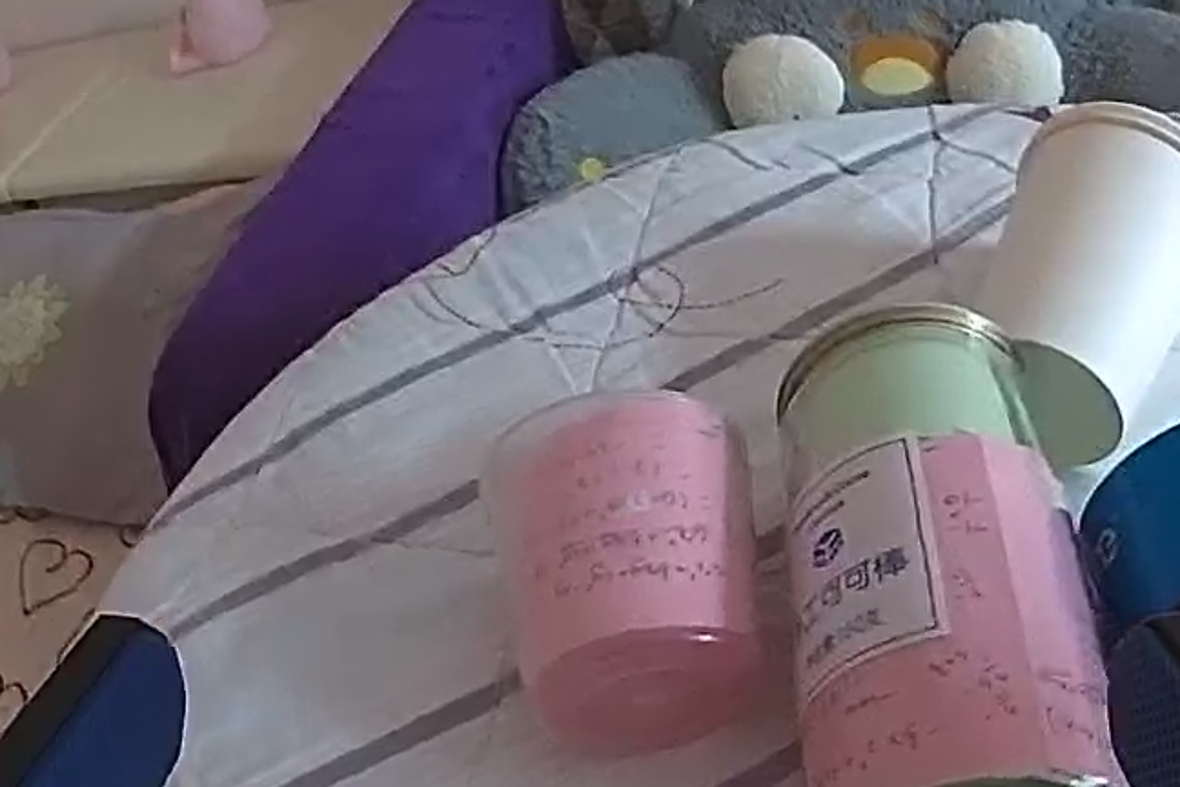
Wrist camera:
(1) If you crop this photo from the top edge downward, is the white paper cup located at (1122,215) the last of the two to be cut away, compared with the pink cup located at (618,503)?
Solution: no
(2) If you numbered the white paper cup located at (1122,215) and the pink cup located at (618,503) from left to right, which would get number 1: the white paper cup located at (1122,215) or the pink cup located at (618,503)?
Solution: the pink cup
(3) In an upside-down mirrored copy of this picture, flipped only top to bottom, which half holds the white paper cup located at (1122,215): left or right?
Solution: right
